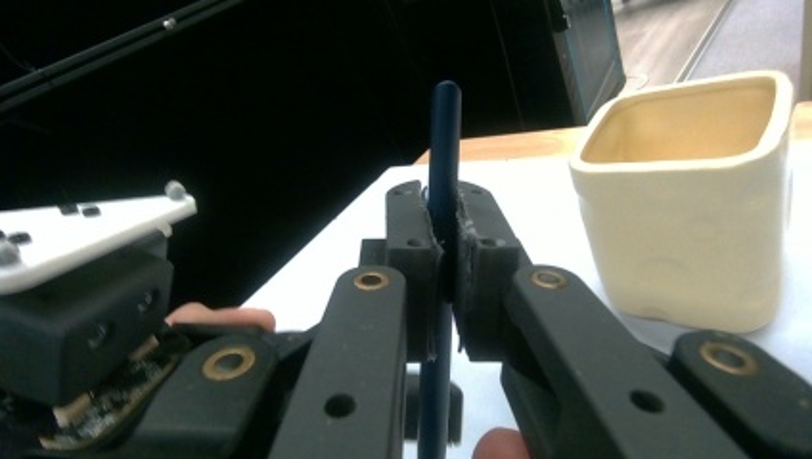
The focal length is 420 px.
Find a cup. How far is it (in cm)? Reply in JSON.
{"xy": [680, 169], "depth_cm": 17.1}
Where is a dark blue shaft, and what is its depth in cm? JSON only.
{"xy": [443, 159], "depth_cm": 10.2}
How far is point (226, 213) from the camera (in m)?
1.096
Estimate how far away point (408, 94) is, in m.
1.420
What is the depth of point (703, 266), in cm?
19.5
